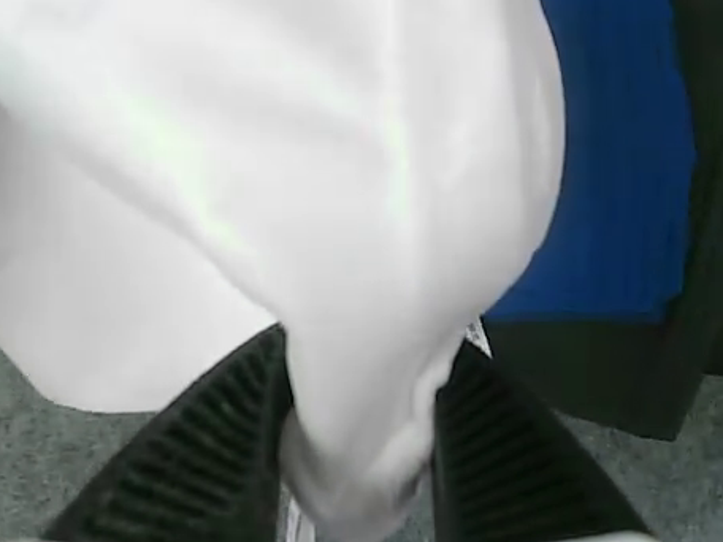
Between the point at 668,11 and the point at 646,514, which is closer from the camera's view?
the point at 668,11

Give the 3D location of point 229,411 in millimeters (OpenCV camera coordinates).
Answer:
(-19, 20, 103)

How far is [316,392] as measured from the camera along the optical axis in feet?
0.373

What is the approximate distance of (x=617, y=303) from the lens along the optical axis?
0.222 meters

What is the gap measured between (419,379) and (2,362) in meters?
0.235

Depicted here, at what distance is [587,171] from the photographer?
0.705 ft

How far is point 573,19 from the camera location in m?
0.211

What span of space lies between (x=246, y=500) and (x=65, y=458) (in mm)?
235

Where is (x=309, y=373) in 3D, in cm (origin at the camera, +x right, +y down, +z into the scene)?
(-0.8, 1.6, 11.4)

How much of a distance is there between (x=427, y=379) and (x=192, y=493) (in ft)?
0.129

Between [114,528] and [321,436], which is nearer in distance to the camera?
[114,528]

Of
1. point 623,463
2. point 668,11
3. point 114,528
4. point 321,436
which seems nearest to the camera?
point 114,528

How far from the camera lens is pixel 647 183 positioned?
0.709 feet

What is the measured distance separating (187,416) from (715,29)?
0.209 meters

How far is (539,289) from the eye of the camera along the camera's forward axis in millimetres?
220

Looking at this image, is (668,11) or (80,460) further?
(80,460)

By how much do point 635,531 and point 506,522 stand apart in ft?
0.049

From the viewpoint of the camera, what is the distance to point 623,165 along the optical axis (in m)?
0.215

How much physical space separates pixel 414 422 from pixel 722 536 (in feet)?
0.757

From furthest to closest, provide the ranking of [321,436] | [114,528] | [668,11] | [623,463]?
[623,463]
[668,11]
[321,436]
[114,528]

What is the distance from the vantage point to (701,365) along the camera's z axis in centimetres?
23.4

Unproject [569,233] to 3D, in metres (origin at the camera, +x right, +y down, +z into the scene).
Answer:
(0.064, -0.011, 0.218)

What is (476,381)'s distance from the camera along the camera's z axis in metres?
0.110
